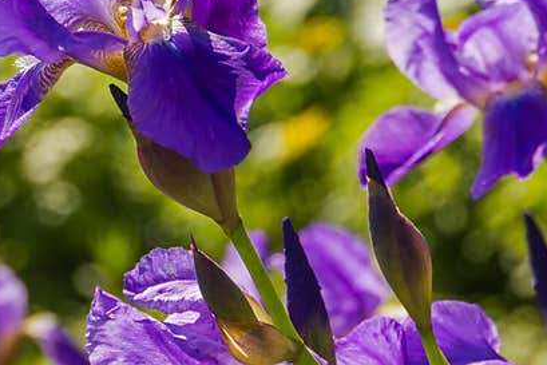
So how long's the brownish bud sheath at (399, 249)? roughly 2.0 inches
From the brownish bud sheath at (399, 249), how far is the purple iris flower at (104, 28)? roughly 4.0 inches
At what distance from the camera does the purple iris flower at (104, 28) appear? roughly 24.2 inches
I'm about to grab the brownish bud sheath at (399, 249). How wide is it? roughly 0.6 inches
